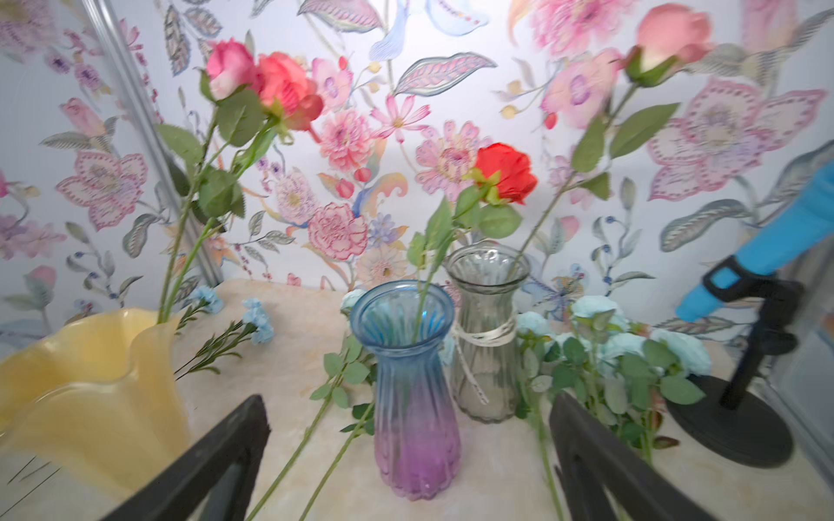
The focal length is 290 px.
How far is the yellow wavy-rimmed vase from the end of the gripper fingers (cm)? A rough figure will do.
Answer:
approximately 29 cm
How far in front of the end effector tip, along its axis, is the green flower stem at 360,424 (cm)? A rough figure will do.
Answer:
approximately 19 cm
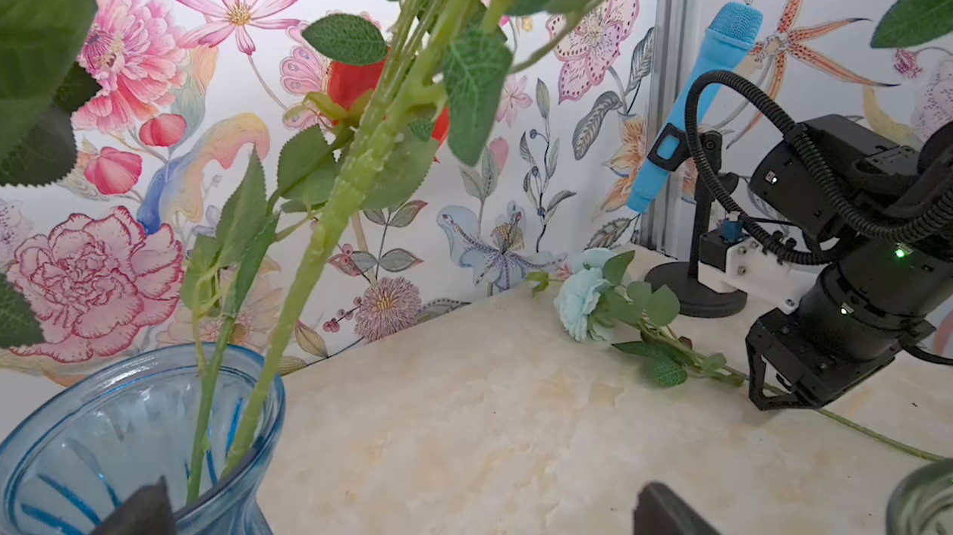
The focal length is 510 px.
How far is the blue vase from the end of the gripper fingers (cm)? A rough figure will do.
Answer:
approximately 16 cm
